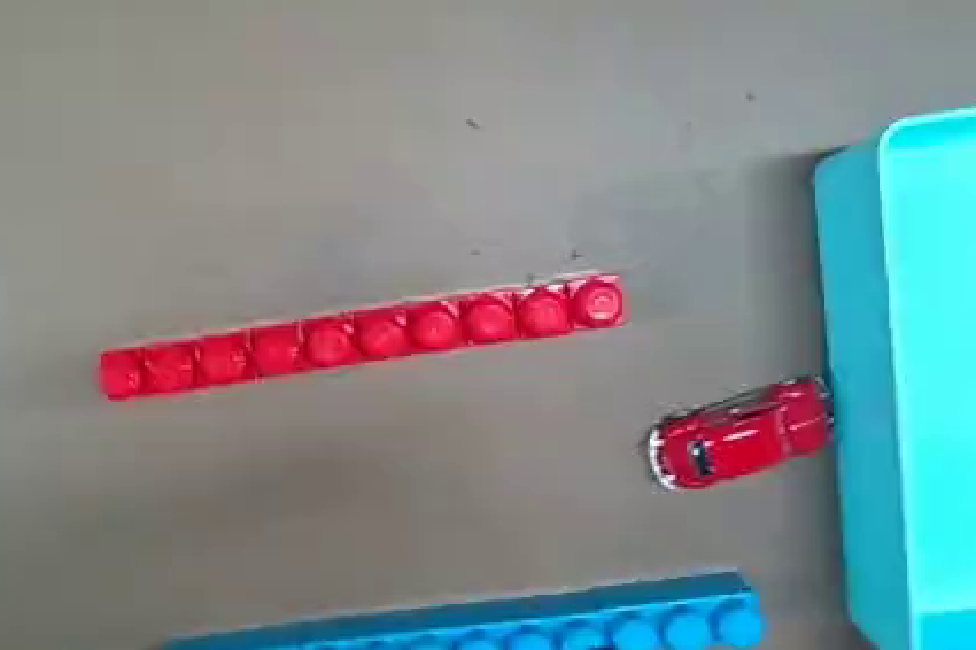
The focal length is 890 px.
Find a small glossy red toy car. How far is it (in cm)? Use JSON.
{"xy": [706, 446], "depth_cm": 53.3}
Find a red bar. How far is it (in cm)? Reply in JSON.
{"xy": [568, 304], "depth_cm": 50.8}
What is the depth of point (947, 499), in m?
0.561
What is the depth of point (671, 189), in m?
0.540
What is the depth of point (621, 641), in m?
0.529
